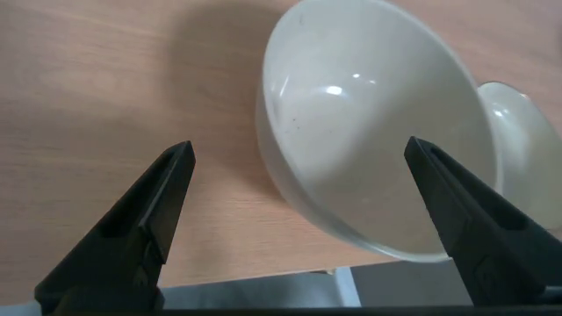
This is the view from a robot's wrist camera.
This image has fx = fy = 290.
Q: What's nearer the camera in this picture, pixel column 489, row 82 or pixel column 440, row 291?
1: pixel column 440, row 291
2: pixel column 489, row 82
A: 2
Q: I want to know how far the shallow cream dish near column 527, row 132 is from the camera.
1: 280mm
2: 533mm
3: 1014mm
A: 1
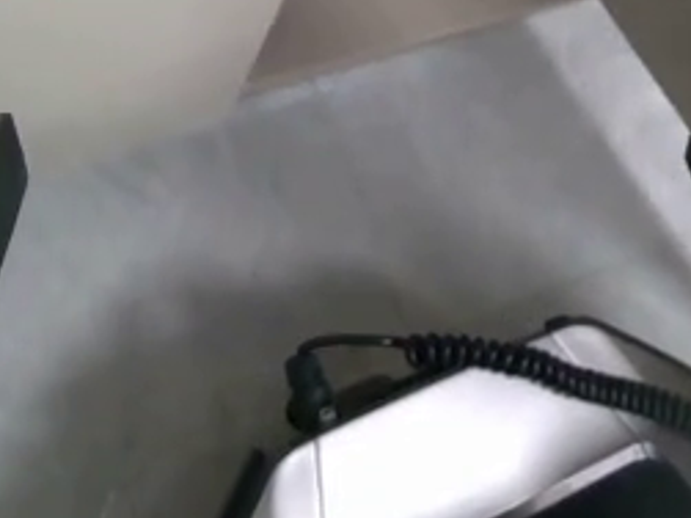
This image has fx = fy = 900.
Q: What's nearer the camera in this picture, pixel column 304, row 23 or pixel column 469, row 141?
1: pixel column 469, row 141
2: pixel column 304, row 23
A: 2
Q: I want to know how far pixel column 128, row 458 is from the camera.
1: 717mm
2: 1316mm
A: 1
